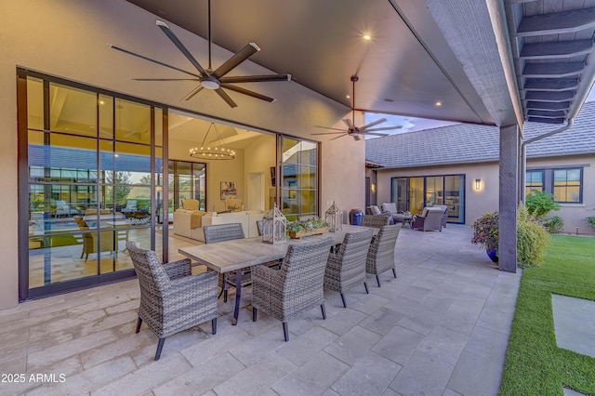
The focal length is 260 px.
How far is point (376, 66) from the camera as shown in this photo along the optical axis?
5.04 metres

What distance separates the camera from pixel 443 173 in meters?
11.0

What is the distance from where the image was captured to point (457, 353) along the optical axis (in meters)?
2.25

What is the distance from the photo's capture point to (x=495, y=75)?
2627 mm

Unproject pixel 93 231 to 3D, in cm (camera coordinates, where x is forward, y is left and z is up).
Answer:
(376, 300, -48)

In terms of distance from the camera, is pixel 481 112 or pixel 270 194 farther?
pixel 270 194

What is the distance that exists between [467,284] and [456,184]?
26.8ft

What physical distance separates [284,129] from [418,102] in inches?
142

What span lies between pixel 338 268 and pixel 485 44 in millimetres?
2541

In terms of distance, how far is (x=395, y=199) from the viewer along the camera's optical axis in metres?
12.5

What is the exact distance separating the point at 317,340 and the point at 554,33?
3.47 metres

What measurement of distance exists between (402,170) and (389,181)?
0.83 meters

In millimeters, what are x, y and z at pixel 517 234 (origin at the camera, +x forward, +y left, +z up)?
(4871, -4185, -699)

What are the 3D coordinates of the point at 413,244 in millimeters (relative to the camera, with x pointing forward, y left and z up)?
(6871, -3108, -1261)

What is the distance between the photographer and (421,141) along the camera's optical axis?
12500 mm

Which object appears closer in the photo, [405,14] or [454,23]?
[454,23]

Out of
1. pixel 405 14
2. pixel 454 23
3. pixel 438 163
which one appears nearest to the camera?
pixel 454 23

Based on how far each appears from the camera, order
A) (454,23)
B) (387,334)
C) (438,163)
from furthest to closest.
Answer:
(438,163), (387,334), (454,23)

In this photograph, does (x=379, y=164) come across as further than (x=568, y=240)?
Yes

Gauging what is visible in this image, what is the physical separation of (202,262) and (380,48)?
4378mm

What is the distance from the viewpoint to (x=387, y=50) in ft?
14.4

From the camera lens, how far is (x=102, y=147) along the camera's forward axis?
3.82m

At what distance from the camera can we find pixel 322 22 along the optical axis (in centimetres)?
386
